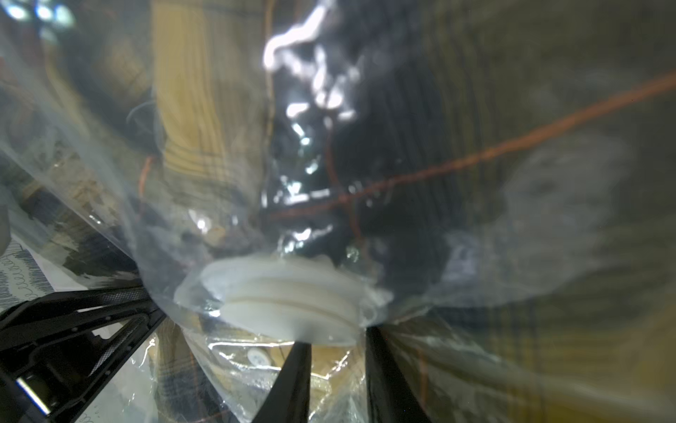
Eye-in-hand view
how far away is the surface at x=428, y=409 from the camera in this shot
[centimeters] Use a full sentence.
Measured from the camera, the surface at x=428, y=409 is 9.6 centimeters away.
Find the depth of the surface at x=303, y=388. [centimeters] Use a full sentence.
The distance between the lens and the surface at x=303, y=388 is 7.3 centimeters.
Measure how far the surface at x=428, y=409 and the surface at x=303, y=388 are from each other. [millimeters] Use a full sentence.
The Euclidean distance from the surface at x=428, y=409 to the surface at x=303, y=388 measures 58 millimeters.
